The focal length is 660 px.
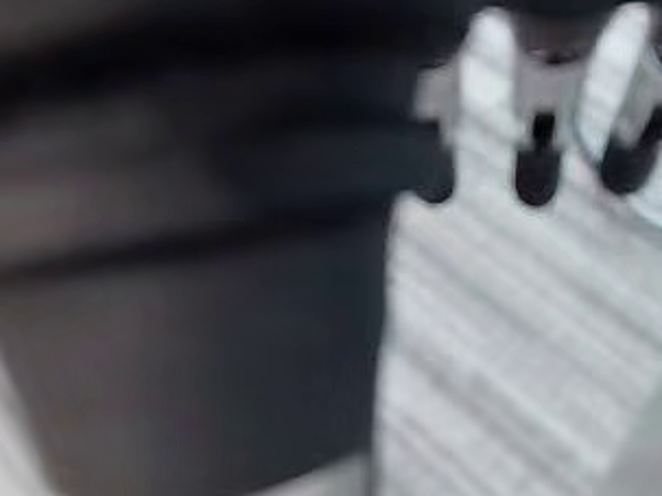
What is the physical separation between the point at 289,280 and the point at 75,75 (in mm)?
17

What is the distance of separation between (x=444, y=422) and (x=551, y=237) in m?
0.19

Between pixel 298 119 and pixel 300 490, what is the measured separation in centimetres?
2.7

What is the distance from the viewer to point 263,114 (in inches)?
1.86

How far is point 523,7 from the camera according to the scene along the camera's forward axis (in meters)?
0.09

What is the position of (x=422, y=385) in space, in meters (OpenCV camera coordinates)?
(0.081, 0.123, 0.578)

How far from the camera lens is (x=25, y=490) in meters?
0.73

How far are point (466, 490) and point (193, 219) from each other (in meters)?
0.53

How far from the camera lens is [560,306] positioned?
55.8 centimetres

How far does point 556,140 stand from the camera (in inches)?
6.16

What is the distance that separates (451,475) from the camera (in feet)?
1.74

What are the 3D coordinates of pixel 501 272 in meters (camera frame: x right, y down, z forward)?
(0.155, 0.021, 0.590)

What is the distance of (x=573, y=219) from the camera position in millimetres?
584

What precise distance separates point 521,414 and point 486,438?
36mm

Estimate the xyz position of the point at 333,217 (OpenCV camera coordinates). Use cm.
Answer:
(0.0, -0.2, 4.9)

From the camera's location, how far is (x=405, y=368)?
1.950 feet

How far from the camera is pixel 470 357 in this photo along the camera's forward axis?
56.8cm
